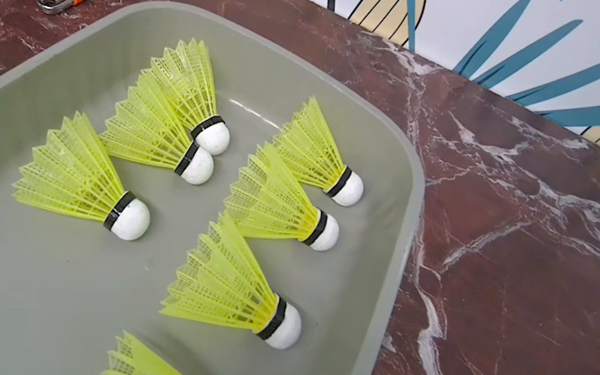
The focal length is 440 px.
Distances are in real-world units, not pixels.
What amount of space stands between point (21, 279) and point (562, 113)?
58.6 cm

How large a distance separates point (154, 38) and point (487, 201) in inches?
12.58

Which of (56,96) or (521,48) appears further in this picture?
(521,48)

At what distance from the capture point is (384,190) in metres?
0.35

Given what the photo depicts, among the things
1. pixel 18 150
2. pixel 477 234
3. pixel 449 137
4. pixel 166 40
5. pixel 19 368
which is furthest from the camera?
pixel 449 137

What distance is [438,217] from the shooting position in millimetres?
394

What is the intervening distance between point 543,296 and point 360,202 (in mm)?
157

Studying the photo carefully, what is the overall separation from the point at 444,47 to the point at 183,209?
40.2cm

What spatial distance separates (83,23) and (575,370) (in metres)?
0.48

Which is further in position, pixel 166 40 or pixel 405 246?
pixel 166 40

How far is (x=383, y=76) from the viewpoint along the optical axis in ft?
1.60

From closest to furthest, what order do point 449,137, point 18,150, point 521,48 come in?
point 18,150, point 449,137, point 521,48

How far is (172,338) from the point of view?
0.25 metres

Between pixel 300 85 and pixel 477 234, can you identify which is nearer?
pixel 300 85

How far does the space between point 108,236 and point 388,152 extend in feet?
0.69

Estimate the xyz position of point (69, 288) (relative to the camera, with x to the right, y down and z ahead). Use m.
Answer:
(-0.140, 0.057, 0.246)

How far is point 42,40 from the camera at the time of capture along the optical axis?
0.36 meters

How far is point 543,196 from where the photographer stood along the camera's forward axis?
456 mm

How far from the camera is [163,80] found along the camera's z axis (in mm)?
316

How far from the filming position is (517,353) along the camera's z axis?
0.34 m

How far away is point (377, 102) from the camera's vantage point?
45.9 centimetres

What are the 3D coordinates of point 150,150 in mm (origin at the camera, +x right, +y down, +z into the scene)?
(-106, -25, 292)

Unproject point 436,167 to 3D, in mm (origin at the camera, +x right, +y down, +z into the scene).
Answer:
(120, -18, 429)
